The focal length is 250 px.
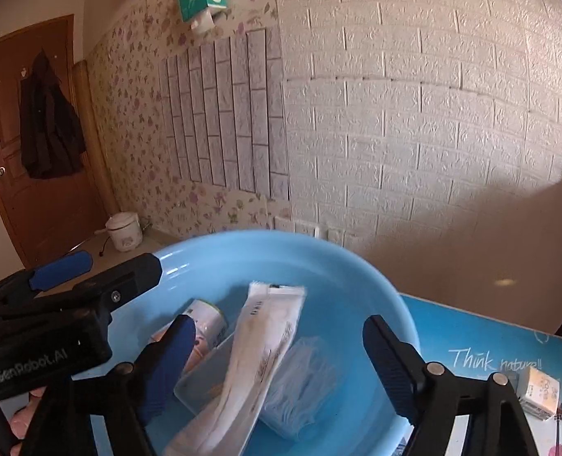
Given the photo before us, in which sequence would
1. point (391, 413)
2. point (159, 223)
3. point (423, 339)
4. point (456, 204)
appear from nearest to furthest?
point (391, 413)
point (423, 339)
point (456, 204)
point (159, 223)

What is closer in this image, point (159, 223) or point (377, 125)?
point (377, 125)

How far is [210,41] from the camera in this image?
2.304 feet

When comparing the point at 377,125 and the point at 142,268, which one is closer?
the point at 142,268

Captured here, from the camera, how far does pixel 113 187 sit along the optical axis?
1681 millimetres

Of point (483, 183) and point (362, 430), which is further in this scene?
point (483, 183)

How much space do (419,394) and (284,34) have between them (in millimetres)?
817

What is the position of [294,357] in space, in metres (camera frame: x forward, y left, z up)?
(0.175, -0.011, -0.099)

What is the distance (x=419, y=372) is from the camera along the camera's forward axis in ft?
0.212

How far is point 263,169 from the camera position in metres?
0.855

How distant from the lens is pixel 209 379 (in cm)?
15.4

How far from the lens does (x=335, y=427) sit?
0.142 metres

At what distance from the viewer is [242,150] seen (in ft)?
2.843

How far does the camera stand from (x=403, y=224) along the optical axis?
26.36 inches

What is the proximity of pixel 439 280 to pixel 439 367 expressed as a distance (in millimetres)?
756

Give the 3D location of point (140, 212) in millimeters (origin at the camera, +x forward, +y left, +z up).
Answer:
(1572, 989, 126)

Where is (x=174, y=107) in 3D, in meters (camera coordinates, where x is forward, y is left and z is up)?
(0.944, 0.464, 0.542)

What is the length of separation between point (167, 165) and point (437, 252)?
1213 millimetres

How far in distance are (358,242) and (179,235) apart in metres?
1.036

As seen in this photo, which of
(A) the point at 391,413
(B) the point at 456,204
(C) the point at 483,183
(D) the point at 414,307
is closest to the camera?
(A) the point at 391,413

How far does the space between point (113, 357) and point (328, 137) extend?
0.699 meters

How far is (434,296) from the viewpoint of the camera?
0.696 metres

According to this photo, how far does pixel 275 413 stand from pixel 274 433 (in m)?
0.032
